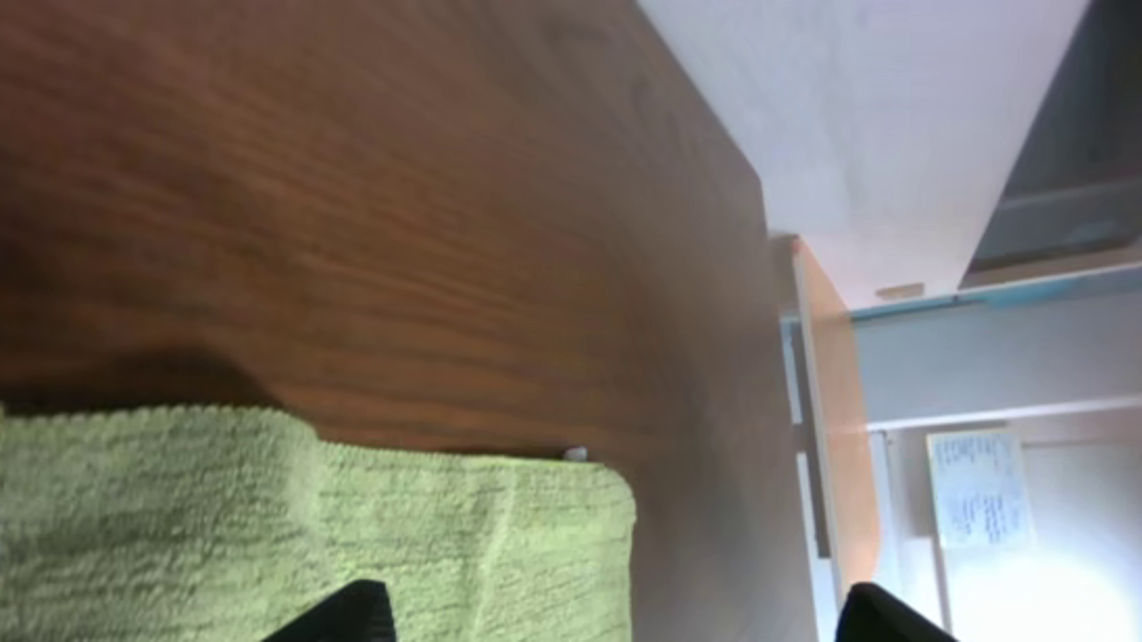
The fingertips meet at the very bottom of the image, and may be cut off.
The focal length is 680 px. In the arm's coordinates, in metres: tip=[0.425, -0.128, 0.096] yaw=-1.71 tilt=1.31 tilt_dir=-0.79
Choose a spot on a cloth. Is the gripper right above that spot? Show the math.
Cloth: pixel (167, 524)
Where the gripper would land: (109, 626)
Offset right in the image: about 0.005 m
Offset up in the image: about 0.022 m
Image right, in the arm's axes = (cos(yaw), sin(yaw)) = (cos(-1.71), sin(-1.71)) = (-0.139, -0.990)
Image up, in the arm's axes = (-sin(yaw), cos(yaw)) = (0.990, -0.139)
Move = offset right * image right + offset up * image up = 0.005 * (-0.139, -0.990) + 0.022 * (0.990, -0.139) = (0.021, -0.008) m
Target = tip + move = (0.425, -0.128) + (0.021, -0.008) = (0.446, -0.136) m
Distance to move = sqrt(0.021^2 + (-0.008)^2) = 0.022 m
Lined up (within 0.02 m)? 0.022 >= 0.02, so no
